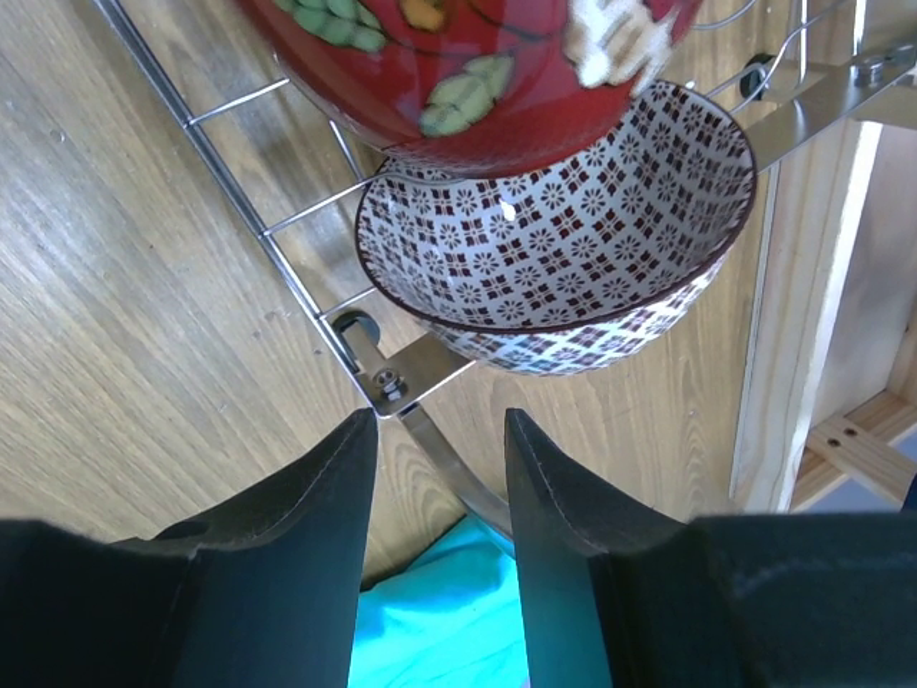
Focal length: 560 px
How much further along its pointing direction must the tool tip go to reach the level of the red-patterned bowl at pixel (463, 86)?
20 millimetres
